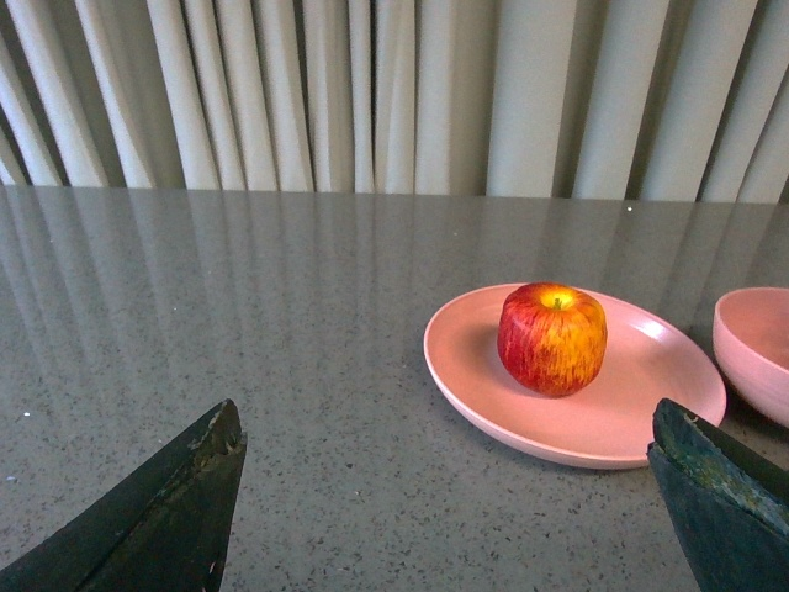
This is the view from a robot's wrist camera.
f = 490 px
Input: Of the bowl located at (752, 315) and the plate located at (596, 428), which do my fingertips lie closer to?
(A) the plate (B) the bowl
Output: A
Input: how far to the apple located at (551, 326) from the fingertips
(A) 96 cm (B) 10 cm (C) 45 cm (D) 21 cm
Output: D
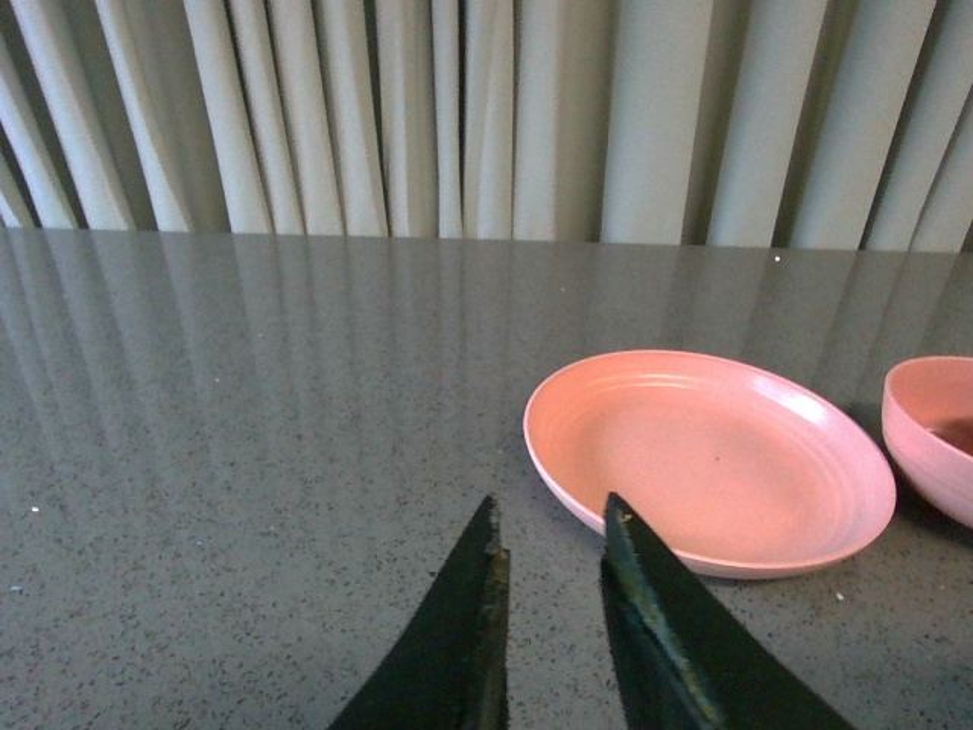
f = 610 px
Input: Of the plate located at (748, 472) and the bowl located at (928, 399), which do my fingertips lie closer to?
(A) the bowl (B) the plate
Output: B
